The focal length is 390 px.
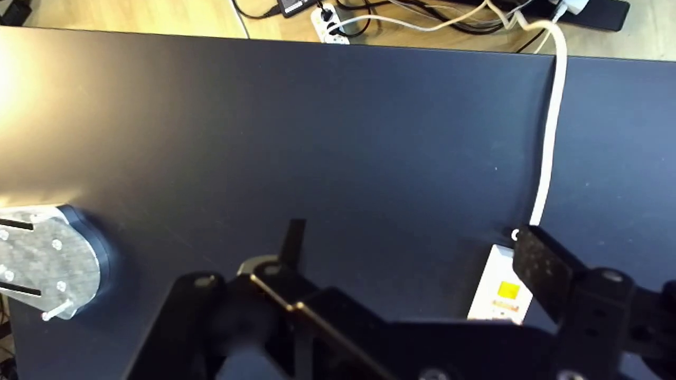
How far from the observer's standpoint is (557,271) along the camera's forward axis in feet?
0.426

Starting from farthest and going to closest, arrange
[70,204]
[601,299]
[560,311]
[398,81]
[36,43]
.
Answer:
[70,204], [36,43], [398,81], [560,311], [601,299]

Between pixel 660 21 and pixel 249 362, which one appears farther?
pixel 660 21

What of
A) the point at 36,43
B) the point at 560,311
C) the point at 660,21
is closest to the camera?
the point at 560,311

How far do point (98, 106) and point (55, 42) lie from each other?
0.346ft

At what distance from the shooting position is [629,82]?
410 millimetres

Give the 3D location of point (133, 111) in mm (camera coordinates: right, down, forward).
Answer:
(-291, -114, 548)

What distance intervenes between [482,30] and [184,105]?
0.949 m

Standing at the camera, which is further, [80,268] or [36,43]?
[80,268]

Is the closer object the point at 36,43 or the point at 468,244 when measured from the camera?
the point at 468,244

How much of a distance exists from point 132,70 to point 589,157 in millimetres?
587

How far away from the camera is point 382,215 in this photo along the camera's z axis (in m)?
0.498

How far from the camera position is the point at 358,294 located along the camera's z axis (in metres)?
0.531

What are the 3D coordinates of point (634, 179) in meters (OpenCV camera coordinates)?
(0.326, -0.013, 0.429)

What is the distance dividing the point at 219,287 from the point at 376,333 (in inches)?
1.84

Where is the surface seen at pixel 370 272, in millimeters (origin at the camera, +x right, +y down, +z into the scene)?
(42, 108, 519)

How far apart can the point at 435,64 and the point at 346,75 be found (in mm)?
106

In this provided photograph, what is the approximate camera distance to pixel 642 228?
438 mm

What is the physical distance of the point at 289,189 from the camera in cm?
52.1

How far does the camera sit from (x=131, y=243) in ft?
1.976

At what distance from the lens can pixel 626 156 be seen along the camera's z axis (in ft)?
1.395

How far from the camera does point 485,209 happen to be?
46.9 cm

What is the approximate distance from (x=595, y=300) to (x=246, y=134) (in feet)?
1.553
